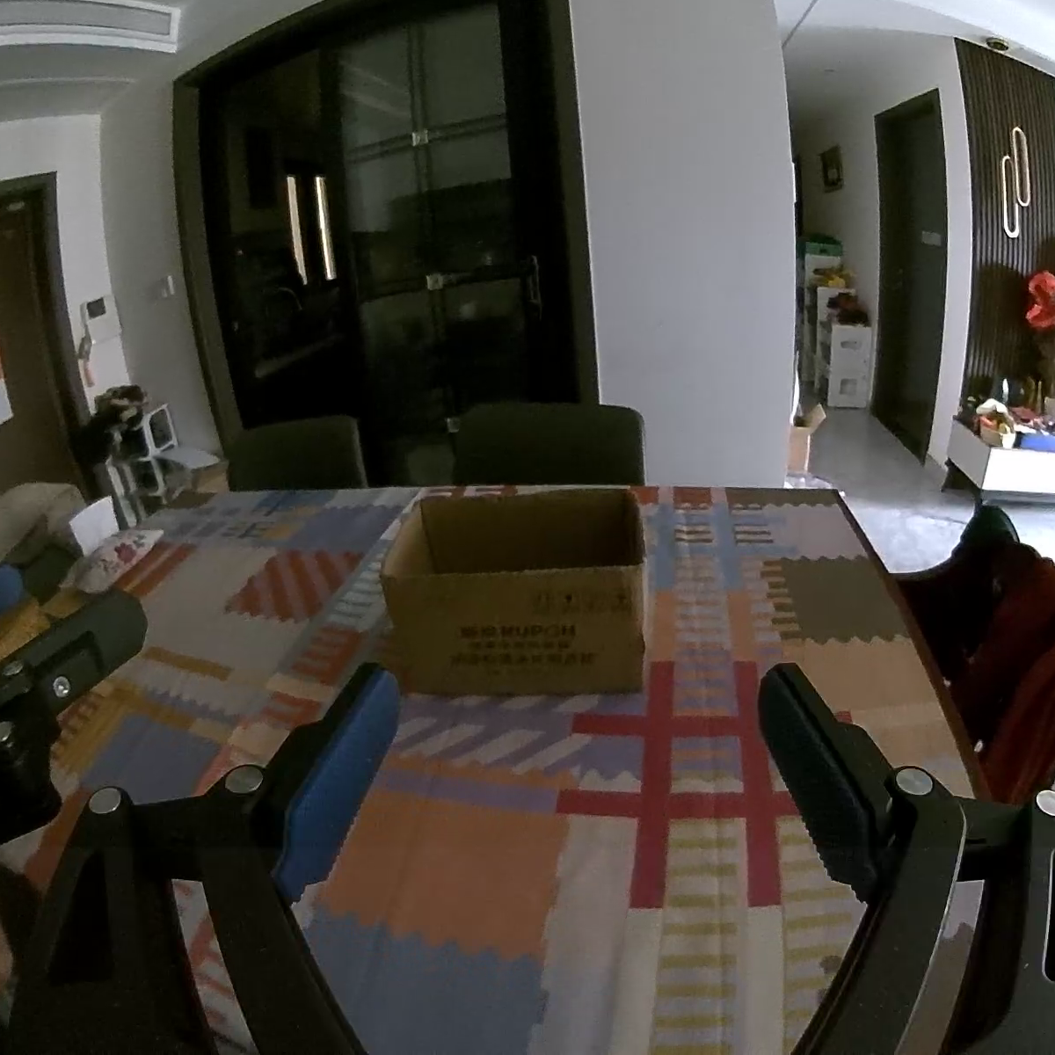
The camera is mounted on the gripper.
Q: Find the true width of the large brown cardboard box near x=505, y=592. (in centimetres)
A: 22.7
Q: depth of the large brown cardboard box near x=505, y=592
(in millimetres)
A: 449
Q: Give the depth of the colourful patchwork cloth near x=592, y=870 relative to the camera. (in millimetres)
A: 346
